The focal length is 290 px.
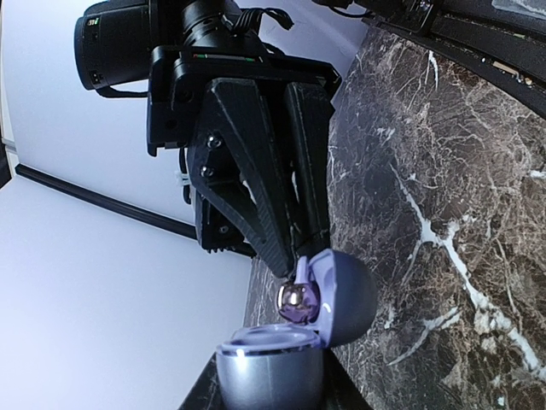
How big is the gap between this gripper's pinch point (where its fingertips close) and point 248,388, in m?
0.039

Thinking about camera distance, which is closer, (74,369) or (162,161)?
(74,369)

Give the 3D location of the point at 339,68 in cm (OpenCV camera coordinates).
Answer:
(15.5, -28.8, 55.6)

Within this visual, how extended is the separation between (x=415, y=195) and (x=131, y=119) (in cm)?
70.6

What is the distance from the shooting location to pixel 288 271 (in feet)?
0.350

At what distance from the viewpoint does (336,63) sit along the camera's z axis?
549mm

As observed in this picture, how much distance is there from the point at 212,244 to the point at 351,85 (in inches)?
15.10

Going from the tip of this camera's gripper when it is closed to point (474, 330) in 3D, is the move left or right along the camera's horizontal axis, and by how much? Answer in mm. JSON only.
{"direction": "right", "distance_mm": 110}

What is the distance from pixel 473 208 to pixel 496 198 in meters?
0.020

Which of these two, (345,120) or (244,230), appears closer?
(244,230)

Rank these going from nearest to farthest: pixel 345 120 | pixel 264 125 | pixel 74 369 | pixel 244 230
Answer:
pixel 264 125 < pixel 244 230 < pixel 345 120 < pixel 74 369

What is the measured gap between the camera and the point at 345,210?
13.62 inches

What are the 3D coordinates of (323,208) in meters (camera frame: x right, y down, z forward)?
(0.022, 0.001, 0.109)

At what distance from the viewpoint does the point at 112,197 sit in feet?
2.899

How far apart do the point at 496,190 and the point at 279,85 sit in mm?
136

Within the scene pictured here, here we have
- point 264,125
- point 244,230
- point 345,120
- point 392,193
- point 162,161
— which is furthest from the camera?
point 162,161

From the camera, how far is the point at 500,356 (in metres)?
0.097

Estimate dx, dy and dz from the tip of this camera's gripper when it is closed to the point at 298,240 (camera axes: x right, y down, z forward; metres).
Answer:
(0.009, -0.042, 0.013)

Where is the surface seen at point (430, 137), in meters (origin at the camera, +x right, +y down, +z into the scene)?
(0.137, -0.057, 0.214)

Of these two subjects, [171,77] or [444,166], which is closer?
[171,77]

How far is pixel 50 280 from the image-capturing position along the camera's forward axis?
0.624m

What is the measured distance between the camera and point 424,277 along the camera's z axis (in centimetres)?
17.7

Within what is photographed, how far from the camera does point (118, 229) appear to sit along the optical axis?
83.4 centimetres

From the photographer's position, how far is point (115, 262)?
0.748m

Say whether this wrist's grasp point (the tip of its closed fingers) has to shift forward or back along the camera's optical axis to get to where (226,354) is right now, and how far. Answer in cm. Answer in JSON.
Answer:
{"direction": "back", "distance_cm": 3.2}

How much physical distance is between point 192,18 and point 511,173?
21.5 cm

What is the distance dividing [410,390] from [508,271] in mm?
96
